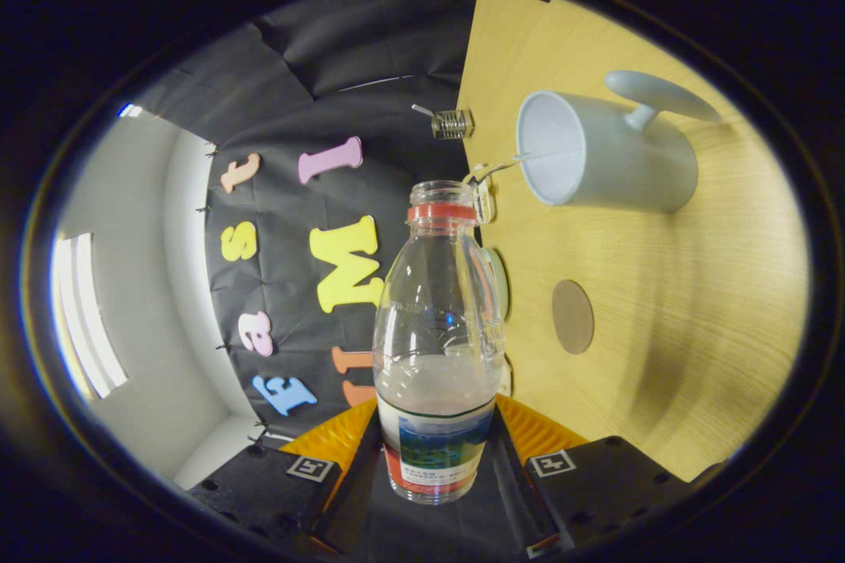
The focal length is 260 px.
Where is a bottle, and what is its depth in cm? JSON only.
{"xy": [440, 329], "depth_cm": 9.2}
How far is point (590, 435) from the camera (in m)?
0.213
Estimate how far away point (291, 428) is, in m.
1.139
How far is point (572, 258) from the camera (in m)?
0.264
